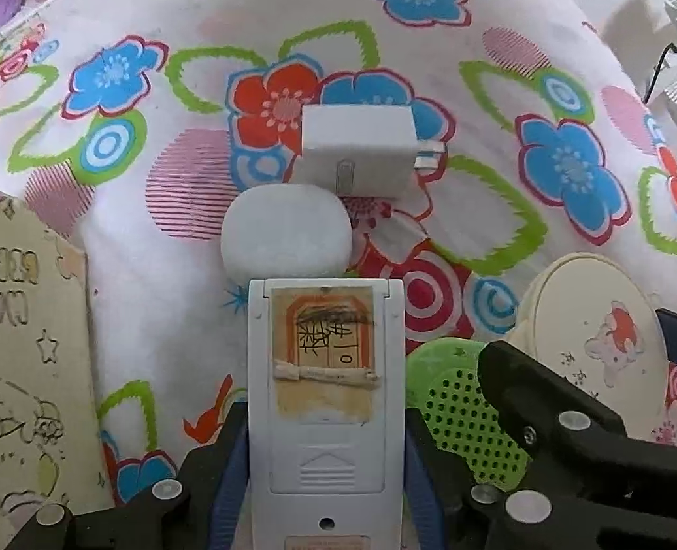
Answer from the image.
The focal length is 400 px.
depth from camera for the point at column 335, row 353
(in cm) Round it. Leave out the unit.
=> 11
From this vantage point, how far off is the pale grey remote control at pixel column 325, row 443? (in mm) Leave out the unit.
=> 100
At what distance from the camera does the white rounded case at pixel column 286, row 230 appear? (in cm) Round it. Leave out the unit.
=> 15
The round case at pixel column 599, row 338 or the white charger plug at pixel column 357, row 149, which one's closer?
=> round case
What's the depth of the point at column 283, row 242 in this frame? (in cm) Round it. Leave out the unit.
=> 15
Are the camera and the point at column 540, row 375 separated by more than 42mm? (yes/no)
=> yes
